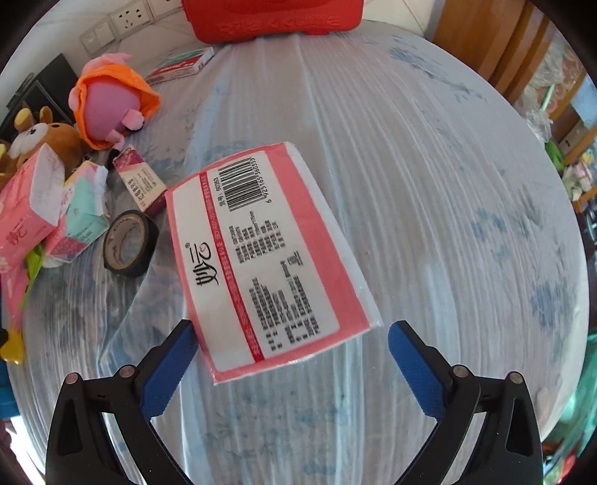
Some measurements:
[request] What depth would a depth sensor at the camera report for the spot at column 475, row 171? Tell me briefly.
[reply] 174 millimeters.
[request] How far does the spot at column 275, row 192 lie from the point of view of this shot? Tell me briefly.
[reply] It's about 122 millimeters away.
[request] Could you work out the distance between the spot at column 275, row 192 and the spot at column 333, row 200? Tell me briefly.
[reply] approx 60 millimeters
[request] From the camera, how far is the spot at column 216, row 109? Tell me briefly.
[reply] I'd say 204 millimeters.
[request] Taking 86 millimeters as the threshold, is the spot at column 295, row 132 beyond it from the camera? Return a boolean.
[reply] true
[request] distance camera the spot at column 276, row 241
Tell me briefly.
[reply] 114 millimeters or so.
